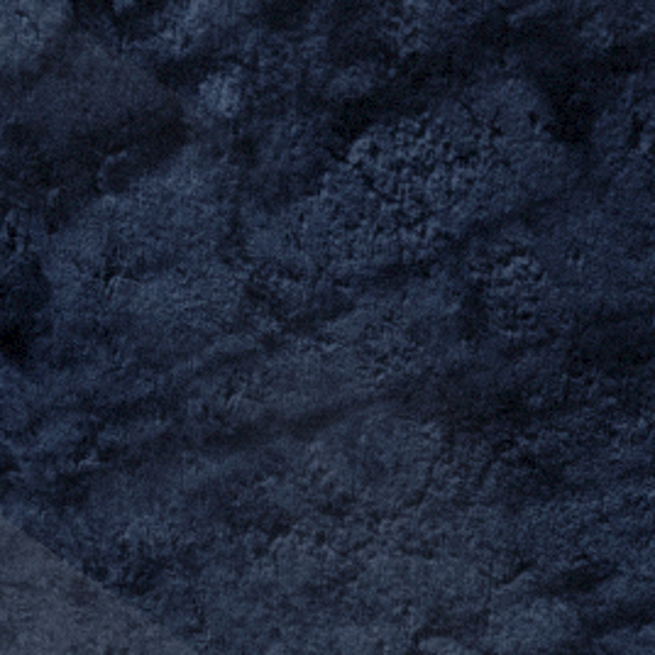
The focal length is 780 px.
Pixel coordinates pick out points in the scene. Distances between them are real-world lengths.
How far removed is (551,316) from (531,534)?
0.37 meters

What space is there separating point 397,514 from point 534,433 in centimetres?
27

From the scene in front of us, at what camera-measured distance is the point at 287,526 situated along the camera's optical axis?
1.40 meters

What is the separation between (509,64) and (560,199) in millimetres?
201

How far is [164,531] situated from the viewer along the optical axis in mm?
1453

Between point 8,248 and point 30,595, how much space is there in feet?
2.31

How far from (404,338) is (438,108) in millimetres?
342

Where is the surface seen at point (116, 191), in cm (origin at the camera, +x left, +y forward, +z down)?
(36, 136, -21)

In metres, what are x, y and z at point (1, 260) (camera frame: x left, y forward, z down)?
(0.59, 1.43, -0.11)

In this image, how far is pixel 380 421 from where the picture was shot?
133 centimetres

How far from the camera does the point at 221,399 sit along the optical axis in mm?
1384

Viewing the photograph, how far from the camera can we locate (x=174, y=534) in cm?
145

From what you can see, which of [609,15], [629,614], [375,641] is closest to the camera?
[609,15]

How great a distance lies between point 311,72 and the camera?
1269 mm

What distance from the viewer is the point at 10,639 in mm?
1579

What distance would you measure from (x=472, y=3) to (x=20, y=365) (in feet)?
3.17

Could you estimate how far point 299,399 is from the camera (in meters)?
1.35

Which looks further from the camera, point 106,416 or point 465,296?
point 106,416

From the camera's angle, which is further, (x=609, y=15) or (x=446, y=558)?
(x=446, y=558)

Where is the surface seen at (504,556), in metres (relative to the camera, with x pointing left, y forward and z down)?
(-0.31, 1.32, 0.40)

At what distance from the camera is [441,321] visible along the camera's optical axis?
1.28m

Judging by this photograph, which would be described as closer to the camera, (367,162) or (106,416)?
(367,162)

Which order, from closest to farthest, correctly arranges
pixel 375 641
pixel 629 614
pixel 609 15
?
pixel 609 15 → pixel 629 614 → pixel 375 641
